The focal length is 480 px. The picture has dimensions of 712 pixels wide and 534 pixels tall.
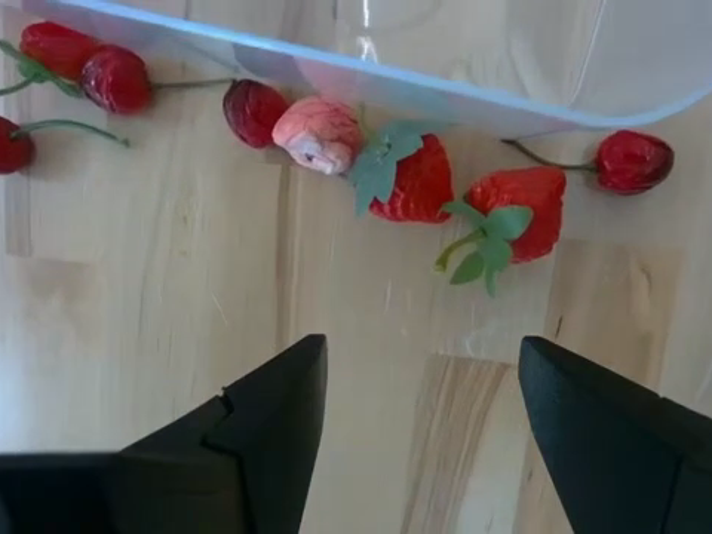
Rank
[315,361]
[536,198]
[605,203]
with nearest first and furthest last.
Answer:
1. [315,361]
2. [536,198]
3. [605,203]

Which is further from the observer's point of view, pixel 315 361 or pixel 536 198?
pixel 536 198

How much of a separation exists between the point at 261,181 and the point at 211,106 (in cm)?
3.4

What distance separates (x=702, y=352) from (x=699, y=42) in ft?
0.353

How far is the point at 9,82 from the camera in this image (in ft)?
0.644

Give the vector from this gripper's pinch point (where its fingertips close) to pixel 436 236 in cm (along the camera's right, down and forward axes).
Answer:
(1.4, -3.1, 6.7)

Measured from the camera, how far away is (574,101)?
16.3cm

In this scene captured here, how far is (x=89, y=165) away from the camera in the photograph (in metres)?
0.195

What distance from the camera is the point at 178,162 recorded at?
0.619ft

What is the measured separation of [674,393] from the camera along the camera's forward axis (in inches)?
6.67

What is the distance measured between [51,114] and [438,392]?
187 mm

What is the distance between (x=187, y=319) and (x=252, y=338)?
0.028 meters

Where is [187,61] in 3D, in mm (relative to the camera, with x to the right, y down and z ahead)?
(-63, -77, 183)

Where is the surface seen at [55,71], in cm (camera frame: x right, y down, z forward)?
(-10.9, -7.1, 17.9)

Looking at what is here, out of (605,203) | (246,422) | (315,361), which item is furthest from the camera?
(605,203)

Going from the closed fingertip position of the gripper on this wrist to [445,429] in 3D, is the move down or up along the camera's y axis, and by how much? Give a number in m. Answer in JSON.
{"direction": "down", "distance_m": 0.043}

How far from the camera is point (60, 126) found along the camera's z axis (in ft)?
0.640

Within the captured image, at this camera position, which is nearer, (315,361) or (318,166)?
(315,361)

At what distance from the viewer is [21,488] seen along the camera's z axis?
0.036m

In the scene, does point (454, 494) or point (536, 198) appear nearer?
point (536, 198)

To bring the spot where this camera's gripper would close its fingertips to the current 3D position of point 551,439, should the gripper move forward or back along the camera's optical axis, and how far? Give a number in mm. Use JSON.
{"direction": "back", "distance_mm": 21}

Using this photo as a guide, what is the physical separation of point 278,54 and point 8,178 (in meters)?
0.158

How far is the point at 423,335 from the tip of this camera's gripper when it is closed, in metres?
0.074

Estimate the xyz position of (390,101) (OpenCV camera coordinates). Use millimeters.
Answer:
(13, -58, 169)

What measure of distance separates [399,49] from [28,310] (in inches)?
7.26

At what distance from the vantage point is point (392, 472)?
19.1cm

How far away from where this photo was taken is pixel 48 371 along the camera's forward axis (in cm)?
21.0
